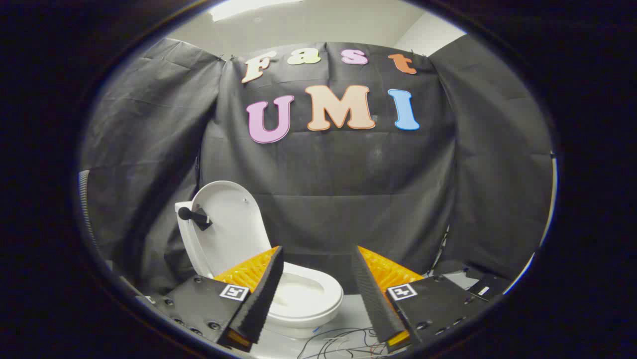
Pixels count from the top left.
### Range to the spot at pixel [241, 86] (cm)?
79.0cm.

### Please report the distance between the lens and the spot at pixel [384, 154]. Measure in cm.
76.6cm.

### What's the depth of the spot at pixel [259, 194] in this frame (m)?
0.846m.

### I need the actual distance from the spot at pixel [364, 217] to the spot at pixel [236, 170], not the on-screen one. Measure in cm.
76.4cm.

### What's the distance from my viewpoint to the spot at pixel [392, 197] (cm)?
79.2cm.

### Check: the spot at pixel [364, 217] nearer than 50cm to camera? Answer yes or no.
No.

